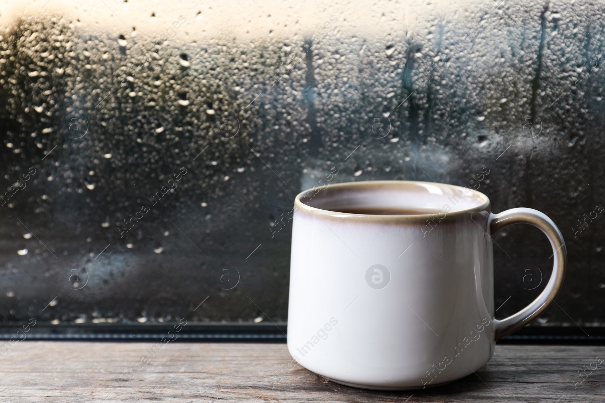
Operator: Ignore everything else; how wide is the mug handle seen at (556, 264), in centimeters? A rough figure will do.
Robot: 4 cm
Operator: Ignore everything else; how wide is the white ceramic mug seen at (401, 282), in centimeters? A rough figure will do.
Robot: 12 cm
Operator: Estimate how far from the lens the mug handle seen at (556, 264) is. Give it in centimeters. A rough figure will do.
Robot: 35 cm
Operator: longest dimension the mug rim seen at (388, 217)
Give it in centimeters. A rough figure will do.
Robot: 8 cm
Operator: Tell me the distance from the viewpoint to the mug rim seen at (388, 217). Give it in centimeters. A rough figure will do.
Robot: 32 cm
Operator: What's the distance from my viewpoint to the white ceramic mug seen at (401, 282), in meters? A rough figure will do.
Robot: 0.32 m
